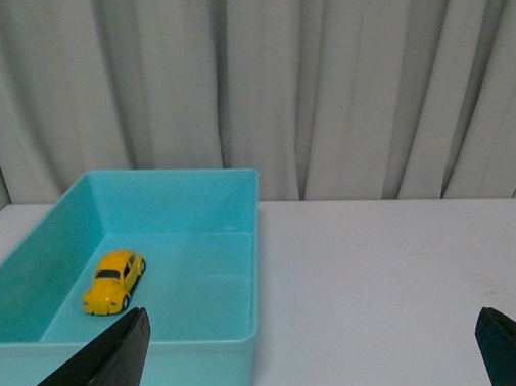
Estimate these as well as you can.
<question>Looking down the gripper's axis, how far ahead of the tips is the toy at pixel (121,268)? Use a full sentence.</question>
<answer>The toy at pixel (121,268) lies ahead of the gripper tips, along the gripper axis, by 0.294m.</answer>
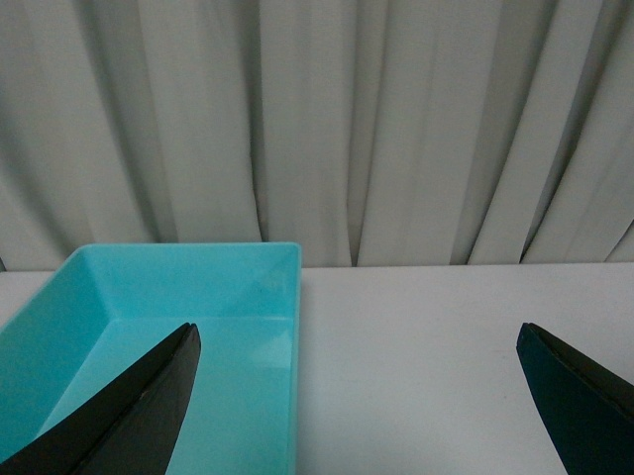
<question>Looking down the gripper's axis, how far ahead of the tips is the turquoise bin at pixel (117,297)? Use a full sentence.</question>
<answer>The turquoise bin lies ahead of the gripper tips, along the gripper axis, by 0.290m.</answer>
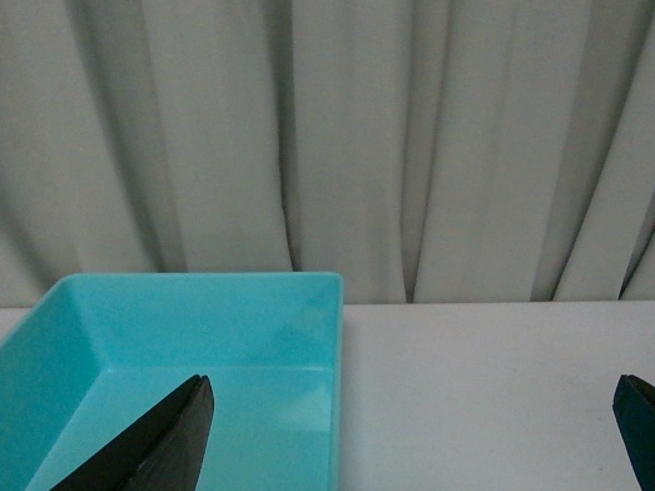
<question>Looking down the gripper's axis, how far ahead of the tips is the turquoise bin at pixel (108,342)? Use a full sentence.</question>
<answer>The turquoise bin lies ahead of the gripper tips, along the gripper axis, by 0.291m.</answer>
